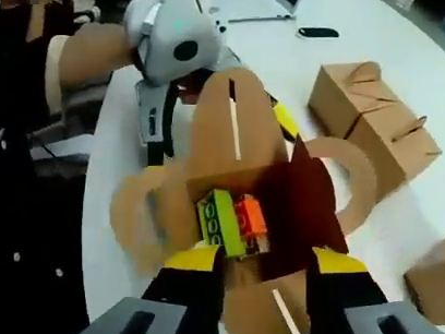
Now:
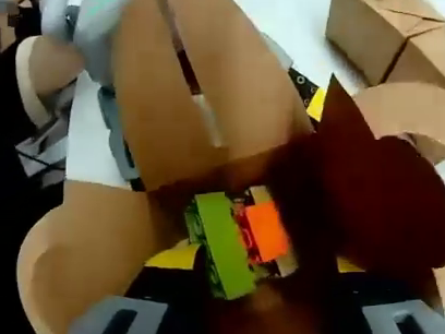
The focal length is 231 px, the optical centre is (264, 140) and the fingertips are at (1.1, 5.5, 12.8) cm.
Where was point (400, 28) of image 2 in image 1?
[358, 106]
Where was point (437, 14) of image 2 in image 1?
[393, 96]
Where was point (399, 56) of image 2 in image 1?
[355, 124]
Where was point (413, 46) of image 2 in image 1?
[364, 119]
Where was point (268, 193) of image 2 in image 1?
[254, 198]
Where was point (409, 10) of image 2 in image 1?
[369, 93]
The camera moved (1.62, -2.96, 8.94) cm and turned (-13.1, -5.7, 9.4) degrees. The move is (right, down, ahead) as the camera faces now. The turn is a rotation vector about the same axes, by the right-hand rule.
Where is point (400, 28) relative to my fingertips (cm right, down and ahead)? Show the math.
Same point in image 1: (358, 106)
Lens distortion: too large to triangulate
Depth ~ 14.9 cm
Right of the camera ~ 11.1 cm
Down from the camera ~ -9.2 cm
Offset = (right, down, depth) - fingertips = (11.1, -9.2, 14.9) - (1.1, 5.5, 12.8) = (10.0, -14.7, 2.1) cm
Between the fingers? no
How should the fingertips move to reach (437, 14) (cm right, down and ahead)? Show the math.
Same point in image 1: (393, 96)
Lens distortion: too large to triangulate
Depth ~ 16.0 cm
Right of the camera ~ 17.8 cm
Down from the camera ~ -13.0 cm
Offset = (right, down, depth) - fingertips = (17.8, -13.0, 16.0) - (1.1, 5.5, 12.8) = (16.7, -18.5, 3.2) cm
Between the fingers? no
